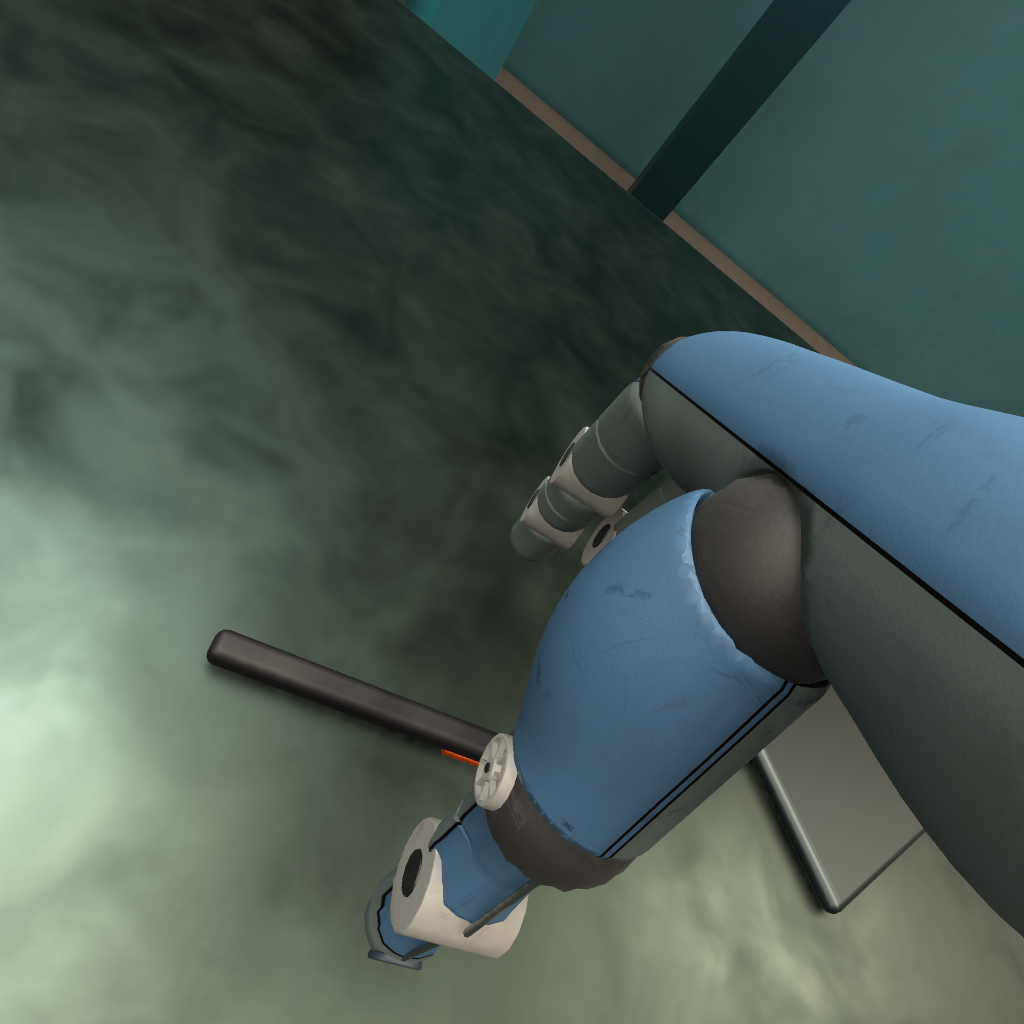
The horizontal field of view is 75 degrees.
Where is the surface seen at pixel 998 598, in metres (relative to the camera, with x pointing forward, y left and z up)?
(0.073, -0.054, -0.010)

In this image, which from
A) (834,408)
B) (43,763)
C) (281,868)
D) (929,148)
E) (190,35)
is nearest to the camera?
(834,408)

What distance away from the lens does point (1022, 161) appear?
8.788 feet

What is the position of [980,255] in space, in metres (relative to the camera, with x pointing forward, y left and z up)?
(2.950, -2.092, 1.145)

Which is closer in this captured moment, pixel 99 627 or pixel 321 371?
pixel 99 627

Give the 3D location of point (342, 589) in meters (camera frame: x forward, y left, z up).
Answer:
(0.311, 0.080, -0.036)

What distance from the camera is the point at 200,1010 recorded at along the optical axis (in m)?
0.211

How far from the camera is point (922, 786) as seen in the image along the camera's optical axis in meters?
0.081

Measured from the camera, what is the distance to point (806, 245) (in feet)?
10.229

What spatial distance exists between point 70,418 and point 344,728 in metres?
0.177

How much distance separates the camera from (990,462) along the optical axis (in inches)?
3.37

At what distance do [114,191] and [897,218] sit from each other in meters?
3.416

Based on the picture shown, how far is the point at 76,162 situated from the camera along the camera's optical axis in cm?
35.3

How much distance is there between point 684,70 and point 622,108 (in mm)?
289

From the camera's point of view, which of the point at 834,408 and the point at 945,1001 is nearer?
the point at 834,408

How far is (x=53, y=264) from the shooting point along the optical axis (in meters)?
0.315

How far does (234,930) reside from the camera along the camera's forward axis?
22.6 centimetres

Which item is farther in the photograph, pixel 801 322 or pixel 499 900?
pixel 801 322

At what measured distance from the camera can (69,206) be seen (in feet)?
1.104

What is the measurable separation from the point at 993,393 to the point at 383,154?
3833 millimetres

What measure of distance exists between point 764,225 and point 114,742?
347.3cm

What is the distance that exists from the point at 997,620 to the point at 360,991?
252 millimetres

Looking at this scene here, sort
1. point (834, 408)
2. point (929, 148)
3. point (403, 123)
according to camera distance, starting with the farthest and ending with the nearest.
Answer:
point (929, 148) → point (403, 123) → point (834, 408)
